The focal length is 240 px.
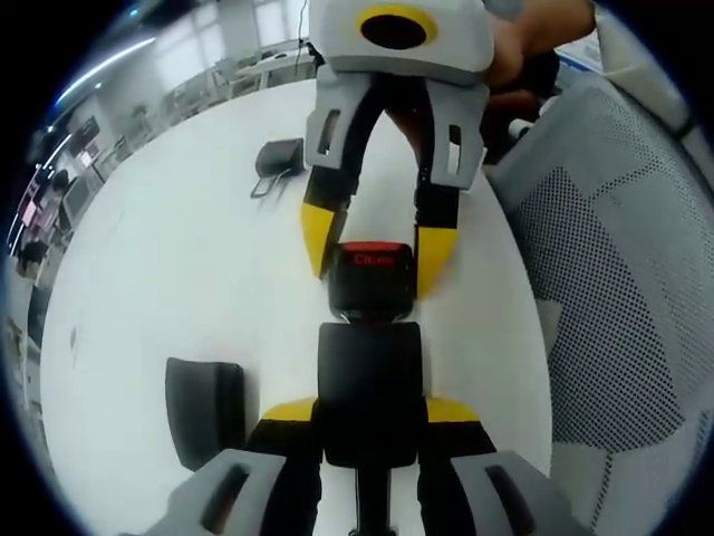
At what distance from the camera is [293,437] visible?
0.231 ft

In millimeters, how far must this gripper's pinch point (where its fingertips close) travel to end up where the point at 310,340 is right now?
54

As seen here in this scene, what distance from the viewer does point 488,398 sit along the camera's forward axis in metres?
0.126

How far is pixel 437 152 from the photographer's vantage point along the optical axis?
103 mm

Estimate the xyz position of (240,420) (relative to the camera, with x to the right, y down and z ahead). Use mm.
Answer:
(-78, 84, 115)

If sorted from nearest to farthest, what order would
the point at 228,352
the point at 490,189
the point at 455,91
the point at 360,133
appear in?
1. the point at 455,91
2. the point at 360,133
3. the point at 228,352
4. the point at 490,189

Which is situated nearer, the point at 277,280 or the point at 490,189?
the point at 277,280

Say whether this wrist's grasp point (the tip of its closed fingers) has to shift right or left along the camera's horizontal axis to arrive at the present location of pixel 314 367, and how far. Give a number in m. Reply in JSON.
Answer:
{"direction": "left", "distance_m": 0.036}

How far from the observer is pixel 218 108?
388 millimetres

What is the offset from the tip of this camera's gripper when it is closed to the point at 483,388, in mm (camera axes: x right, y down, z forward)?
(72, 8, 14)

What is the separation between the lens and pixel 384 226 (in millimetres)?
186

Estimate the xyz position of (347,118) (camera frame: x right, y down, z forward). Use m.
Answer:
(-0.010, -0.090, 0.106)

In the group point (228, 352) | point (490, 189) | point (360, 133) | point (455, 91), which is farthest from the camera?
point (490, 189)

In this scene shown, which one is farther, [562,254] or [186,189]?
[186,189]

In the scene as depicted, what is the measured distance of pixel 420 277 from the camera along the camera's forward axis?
0.136 meters

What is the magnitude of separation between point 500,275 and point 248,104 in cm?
57.0

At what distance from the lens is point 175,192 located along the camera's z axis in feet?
0.749

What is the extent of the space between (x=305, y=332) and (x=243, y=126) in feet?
1.228

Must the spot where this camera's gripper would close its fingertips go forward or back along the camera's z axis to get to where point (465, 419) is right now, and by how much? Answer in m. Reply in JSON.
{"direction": "back", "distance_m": 0.037}

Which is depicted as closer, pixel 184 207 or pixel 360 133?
pixel 360 133

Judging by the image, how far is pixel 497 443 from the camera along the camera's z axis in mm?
111

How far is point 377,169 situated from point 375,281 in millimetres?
146

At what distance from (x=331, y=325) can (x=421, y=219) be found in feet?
0.232

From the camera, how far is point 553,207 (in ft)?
0.501

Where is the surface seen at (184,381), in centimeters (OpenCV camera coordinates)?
(-11.1, 5.9, 10.4)

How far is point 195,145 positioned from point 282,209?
312 mm

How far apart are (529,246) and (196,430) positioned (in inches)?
11.83
